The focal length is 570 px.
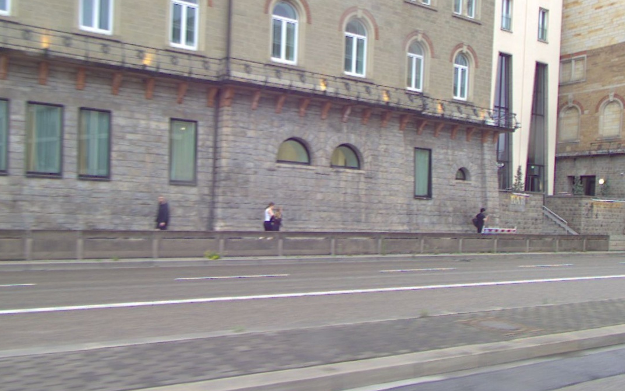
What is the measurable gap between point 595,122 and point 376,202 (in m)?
23.6

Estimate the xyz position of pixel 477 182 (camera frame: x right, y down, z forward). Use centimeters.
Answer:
(837, -59, 3007)

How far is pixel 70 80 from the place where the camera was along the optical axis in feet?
61.6

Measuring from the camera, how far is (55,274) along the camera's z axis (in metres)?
11.8

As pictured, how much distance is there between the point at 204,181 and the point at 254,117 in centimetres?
307

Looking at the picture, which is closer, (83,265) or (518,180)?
(83,265)

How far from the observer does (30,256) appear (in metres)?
14.1

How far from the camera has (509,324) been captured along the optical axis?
731cm

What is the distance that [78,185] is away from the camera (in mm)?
18708

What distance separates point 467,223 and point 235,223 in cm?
1342

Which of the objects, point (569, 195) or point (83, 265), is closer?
point (83, 265)

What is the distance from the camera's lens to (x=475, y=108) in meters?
30.3

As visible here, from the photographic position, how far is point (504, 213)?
3234 centimetres

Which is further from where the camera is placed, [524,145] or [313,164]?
[524,145]

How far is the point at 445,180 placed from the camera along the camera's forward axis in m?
28.7

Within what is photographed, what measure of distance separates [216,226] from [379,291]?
7916mm

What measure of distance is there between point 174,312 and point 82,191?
12594mm

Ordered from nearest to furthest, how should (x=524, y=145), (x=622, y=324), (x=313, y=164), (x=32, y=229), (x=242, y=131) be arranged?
(x=622, y=324), (x=32, y=229), (x=242, y=131), (x=313, y=164), (x=524, y=145)

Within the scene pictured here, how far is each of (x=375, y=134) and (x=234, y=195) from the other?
7.45 meters

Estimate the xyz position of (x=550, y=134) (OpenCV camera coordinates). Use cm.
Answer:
(1672, -408, 4206)

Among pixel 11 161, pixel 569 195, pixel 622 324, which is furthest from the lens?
pixel 569 195

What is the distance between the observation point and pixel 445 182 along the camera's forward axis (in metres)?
28.7

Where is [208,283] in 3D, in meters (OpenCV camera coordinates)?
(-2.03, 1.65, 11.03)
